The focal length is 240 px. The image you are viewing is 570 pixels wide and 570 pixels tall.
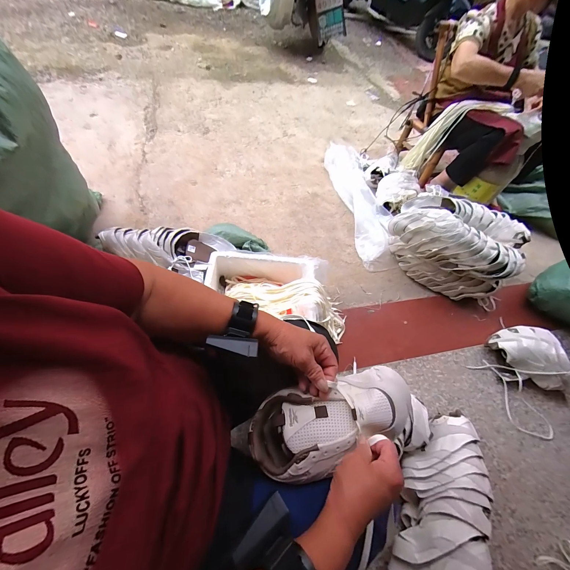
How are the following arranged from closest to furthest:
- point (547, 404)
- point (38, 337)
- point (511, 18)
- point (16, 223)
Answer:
point (38, 337), point (16, 223), point (547, 404), point (511, 18)

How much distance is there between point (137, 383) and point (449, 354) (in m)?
1.001

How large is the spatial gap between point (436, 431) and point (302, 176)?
121.6cm

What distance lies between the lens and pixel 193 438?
28.4 cm

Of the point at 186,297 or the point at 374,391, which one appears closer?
the point at 186,297

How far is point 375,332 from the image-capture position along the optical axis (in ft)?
2.926

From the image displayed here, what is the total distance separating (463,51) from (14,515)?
1.607 meters

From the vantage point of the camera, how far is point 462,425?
2.215 feet

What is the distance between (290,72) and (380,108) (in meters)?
0.726

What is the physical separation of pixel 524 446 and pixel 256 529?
98.7 cm

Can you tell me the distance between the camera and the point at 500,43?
971 millimetres

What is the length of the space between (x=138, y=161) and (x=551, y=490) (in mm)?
2137

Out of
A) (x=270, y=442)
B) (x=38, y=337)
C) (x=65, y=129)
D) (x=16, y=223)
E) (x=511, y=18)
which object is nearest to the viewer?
(x=38, y=337)

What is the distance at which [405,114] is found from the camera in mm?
1329

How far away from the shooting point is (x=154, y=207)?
1145 millimetres

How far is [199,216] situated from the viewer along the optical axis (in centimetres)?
113.0

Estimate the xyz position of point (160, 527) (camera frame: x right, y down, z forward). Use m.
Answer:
(-0.113, 0.221, 0.223)

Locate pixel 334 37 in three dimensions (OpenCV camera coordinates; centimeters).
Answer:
(34.1, -171.5, 168.8)

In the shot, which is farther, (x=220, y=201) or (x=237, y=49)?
(x=237, y=49)

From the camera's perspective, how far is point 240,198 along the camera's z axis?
3.984 feet

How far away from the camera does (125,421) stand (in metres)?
0.203

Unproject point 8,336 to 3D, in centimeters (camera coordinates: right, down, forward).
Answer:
(-16.2, 3.0, 14.3)

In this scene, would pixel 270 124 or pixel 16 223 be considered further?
pixel 270 124
